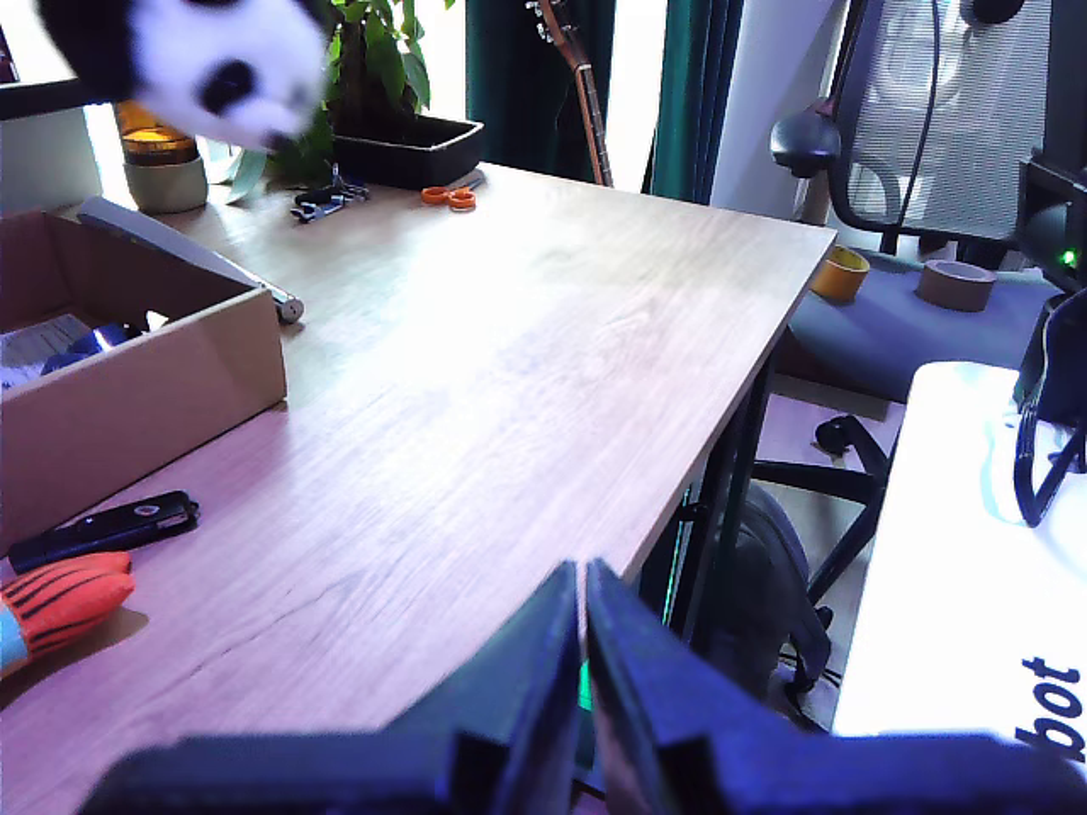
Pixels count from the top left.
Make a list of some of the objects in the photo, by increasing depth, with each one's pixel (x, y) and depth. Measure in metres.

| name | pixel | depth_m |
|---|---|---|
| orange striped plush toy | [51, 607] | 0.264 |
| panda plush toy | [247, 73] | 0.296 |
| brown cardboard box | [72, 437] | 0.328 |
| amber glass jar | [146, 141] | 0.662 |
| orange scissors | [461, 199] | 0.729 |
| black plant pot | [428, 151] | 0.737 |
| green potted plant | [371, 121] | 0.776 |
| wooden guitar | [554, 26] | 1.047 |
| brown tape roll | [946, 284] | 1.139 |
| black office chair | [931, 116] | 1.183 |

